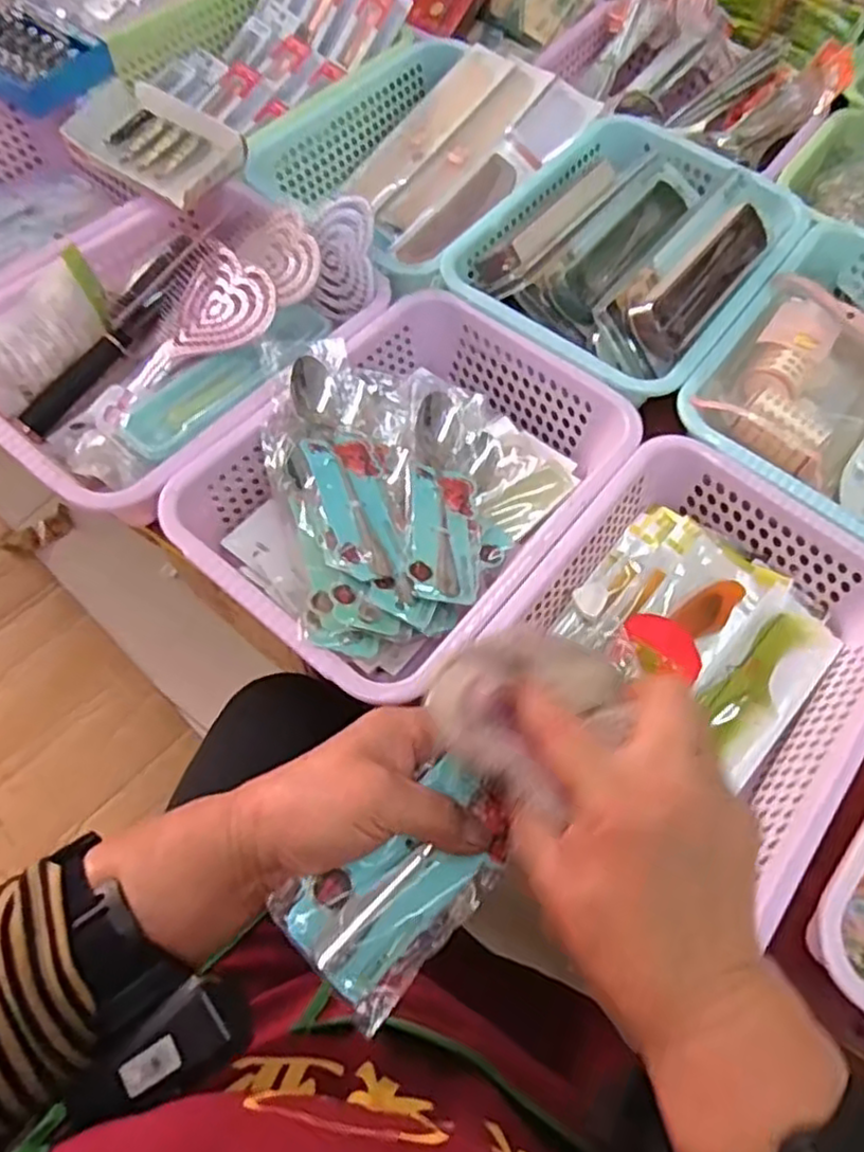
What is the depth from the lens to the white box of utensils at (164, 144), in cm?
71.5
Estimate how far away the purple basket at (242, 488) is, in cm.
59.1
